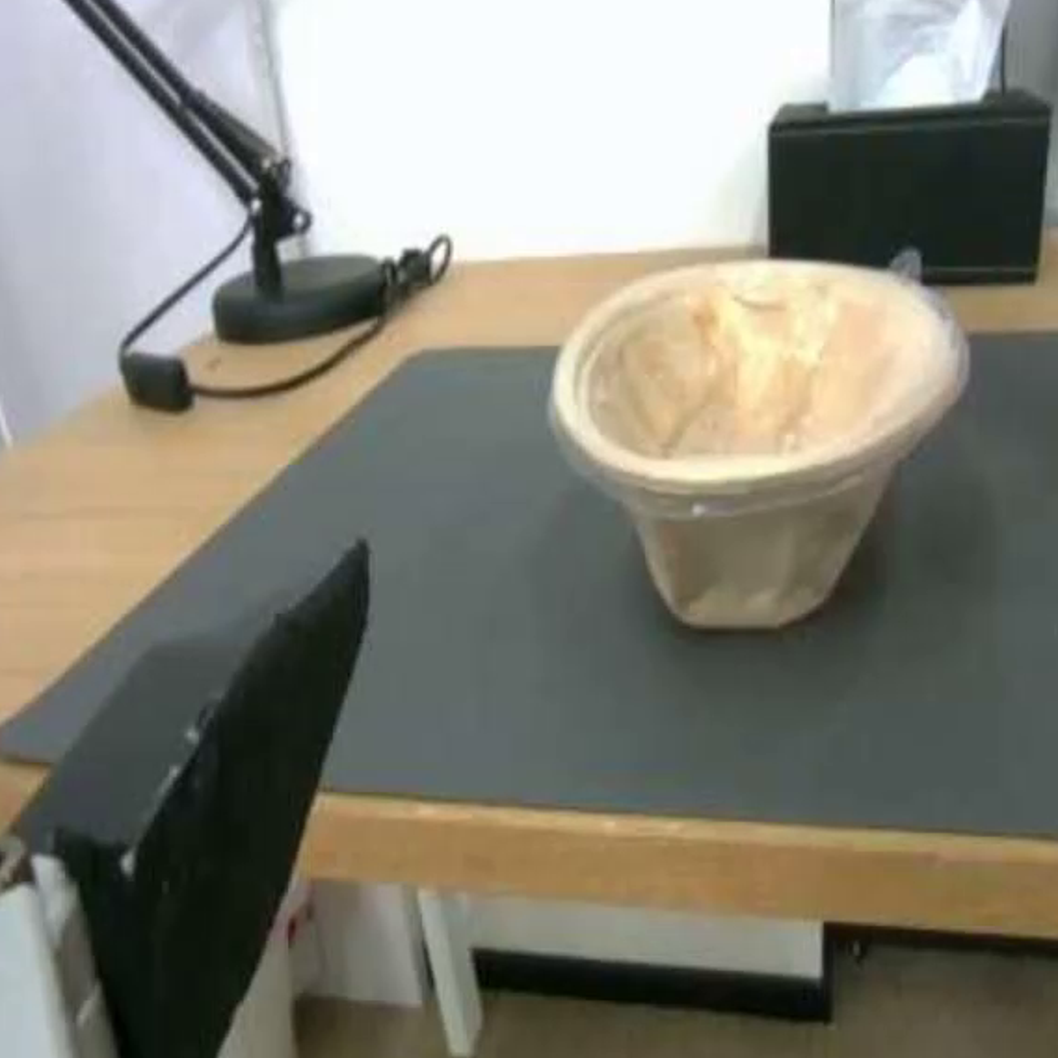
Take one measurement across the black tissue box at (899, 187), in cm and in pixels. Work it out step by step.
Physical size ~ 19.1 cm
Opposite edges: (768, 187), (1044, 187)
Apparent size = 1044 - 768 = 276 px
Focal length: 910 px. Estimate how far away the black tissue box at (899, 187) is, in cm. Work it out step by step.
Distance = focal length * physical size / apparent size = 910 * 19.1 / 276 = 63.0 cm
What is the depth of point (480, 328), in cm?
65.6
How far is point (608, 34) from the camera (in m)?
0.818
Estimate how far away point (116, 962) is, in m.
0.076
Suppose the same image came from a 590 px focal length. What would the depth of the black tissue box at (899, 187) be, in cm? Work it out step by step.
Distance = focal length * physical size / apparent size = 590 * 19.1 / 276 = 40.8 cm
